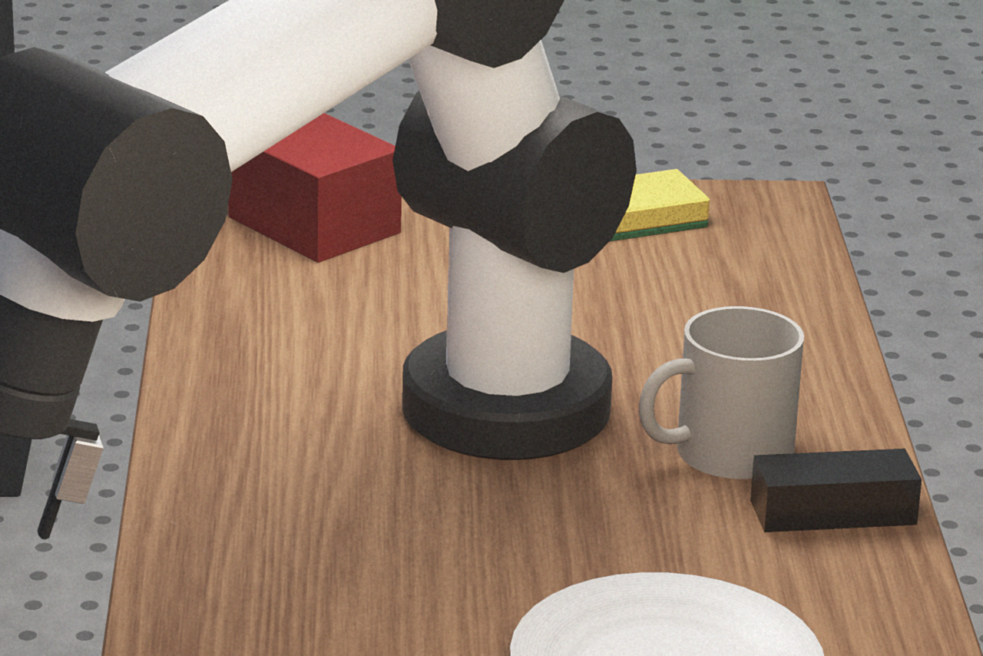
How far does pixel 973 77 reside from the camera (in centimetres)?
462.8

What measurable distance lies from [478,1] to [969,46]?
9.989 feet

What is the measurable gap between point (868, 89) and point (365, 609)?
2.87 meters

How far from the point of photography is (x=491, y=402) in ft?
6.57

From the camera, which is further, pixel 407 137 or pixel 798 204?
pixel 798 204

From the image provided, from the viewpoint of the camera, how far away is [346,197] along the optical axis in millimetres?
2261

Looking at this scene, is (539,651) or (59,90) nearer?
(59,90)

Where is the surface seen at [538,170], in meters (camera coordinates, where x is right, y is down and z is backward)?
(0.030, -0.099, -1.906)

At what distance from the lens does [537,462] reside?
6.570ft

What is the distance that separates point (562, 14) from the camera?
482.0cm

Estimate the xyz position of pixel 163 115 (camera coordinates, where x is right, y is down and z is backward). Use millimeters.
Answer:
(-174, -113, -1599)

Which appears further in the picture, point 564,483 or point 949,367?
point 949,367

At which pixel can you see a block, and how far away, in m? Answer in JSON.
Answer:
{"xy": [835, 490], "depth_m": 1.922}

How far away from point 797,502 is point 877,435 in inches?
5.83

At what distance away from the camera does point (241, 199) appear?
7.590 feet

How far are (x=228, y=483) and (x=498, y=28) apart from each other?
0.36 meters

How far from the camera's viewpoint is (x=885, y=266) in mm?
4017

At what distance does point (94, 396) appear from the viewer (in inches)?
142.77
